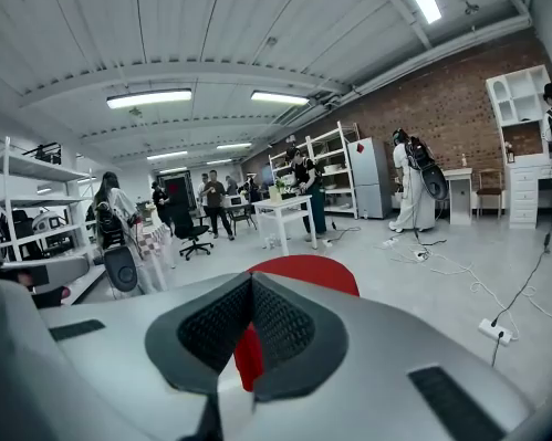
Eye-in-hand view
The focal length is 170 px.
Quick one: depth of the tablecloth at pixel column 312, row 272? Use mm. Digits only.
694
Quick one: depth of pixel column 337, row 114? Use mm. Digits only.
3406
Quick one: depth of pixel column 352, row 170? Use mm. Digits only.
3096
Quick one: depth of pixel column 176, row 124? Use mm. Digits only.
2949
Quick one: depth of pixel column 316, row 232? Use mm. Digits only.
2883
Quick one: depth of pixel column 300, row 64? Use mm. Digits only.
1993
